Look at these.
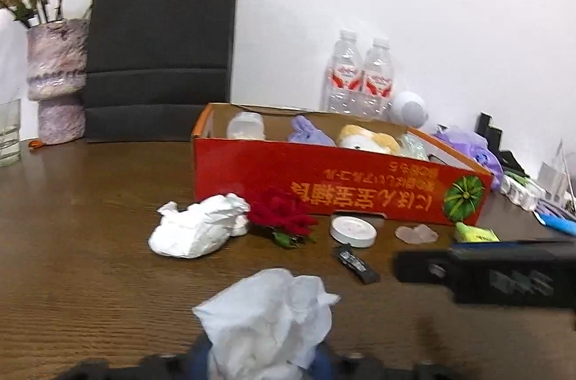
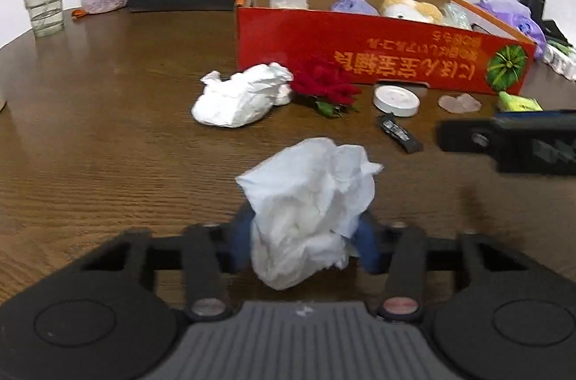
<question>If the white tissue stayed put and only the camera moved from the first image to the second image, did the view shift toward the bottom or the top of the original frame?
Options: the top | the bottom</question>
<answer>the bottom</answer>
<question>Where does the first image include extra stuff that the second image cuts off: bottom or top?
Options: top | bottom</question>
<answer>top</answer>
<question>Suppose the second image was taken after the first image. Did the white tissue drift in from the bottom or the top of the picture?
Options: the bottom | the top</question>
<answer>the bottom</answer>
